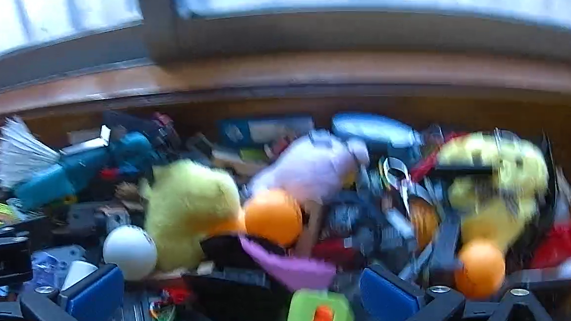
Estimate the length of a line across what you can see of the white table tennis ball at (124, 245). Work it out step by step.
True span ~ 4.1 cm
Edges: (108, 233), (153, 269)
Span in pixels = sqrt((153 - 108)**2 + (269 - 233)**2) = 58 px
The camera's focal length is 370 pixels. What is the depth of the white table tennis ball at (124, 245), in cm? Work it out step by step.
Distance = focal length * true span / span in pixels = 370 * 4.1 / 58 = 26.2 cm
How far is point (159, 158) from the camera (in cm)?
28.7
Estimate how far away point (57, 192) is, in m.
0.319
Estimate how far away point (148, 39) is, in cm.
41.7
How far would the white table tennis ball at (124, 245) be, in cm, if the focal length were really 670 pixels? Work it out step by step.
Distance = focal length * true span / span in pixels = 670 * 4.1 / 58 = 47.4 cm
